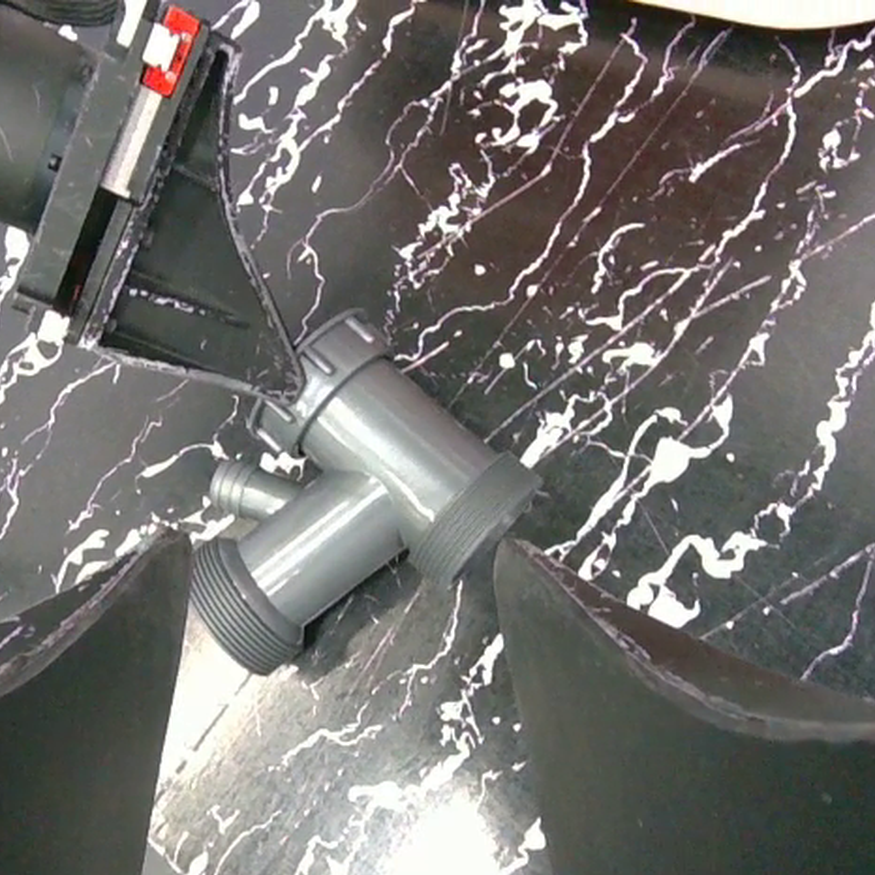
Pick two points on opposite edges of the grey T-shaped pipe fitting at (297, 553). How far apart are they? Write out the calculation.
Actual span ≈ 12.1 cm
Opposite edges: (218, 639), (436, 403)
Apparent span = √((436 − 218)² + (639 − 403)²) = 321 px
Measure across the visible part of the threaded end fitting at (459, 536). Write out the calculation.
Actual span ≈ 5.5 cm
Opposite edges: (422, 574), (526, 469)
Apparent span = √((526 − 422)² + (574 − 469)²) = 148 px
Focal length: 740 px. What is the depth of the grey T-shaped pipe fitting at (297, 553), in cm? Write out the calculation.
Depth = focal length × actual span ÷ apparent span = 740 × 12.1 ÷ 321 = 27.9 cm
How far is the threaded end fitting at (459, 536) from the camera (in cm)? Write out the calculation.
Depth = focal length × actual span ÷ apparent span = 740 × 5.5 ÷ 148 = 27.5 cm
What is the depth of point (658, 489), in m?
0.296
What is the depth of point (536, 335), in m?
0.328
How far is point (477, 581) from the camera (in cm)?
30.3
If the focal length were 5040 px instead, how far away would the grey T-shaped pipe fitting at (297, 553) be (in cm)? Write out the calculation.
Depth = focal length × actual span ÷ apparent span = 5040 × 12.1 ÷ 321 = 190.0 cm
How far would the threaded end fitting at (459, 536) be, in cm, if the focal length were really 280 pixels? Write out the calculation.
Depth = focal length × actual span ÷ apparent span = 280 × 5.5 ÷ 148 = 10.4 cm
